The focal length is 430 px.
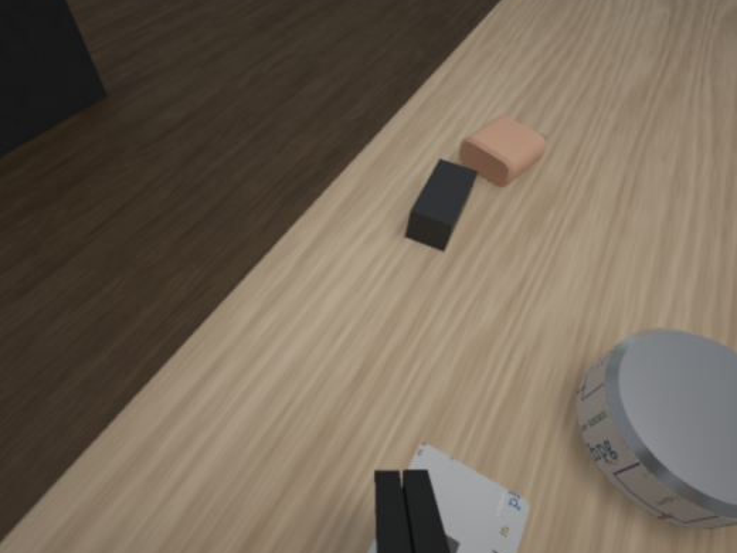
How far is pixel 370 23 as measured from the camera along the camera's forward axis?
6.887ft

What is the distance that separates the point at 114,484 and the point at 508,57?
0.462 m

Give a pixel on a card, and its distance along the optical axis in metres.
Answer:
(474, 542), 0.174 metres

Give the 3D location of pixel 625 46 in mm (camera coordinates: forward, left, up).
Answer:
(466, -267, 238)

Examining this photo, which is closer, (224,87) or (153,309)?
(153,309)

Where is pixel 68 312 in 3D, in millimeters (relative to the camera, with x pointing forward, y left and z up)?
(1045, 739, -91)

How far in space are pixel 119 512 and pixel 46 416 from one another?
0.950m

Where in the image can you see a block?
(440, 204)

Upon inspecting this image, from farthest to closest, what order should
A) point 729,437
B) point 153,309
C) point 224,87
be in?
1. point 224,87
2. point 153,309
3. point 729,437

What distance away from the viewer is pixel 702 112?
0.397 m

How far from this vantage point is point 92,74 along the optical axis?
4.964 feet

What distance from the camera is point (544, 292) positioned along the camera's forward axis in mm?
259

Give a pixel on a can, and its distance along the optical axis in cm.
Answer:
(692, 431), 17.6 cm

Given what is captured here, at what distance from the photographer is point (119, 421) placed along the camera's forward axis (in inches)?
7.60

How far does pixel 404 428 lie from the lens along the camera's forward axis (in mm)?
202

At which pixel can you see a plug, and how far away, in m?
(502, 151), 0.300 m

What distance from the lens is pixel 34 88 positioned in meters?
1.366

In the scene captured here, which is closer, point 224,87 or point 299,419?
point 299,419

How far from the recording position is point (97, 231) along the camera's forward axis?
1207mm

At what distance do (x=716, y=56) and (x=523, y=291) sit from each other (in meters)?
0.417

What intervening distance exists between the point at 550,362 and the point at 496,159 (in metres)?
0.144
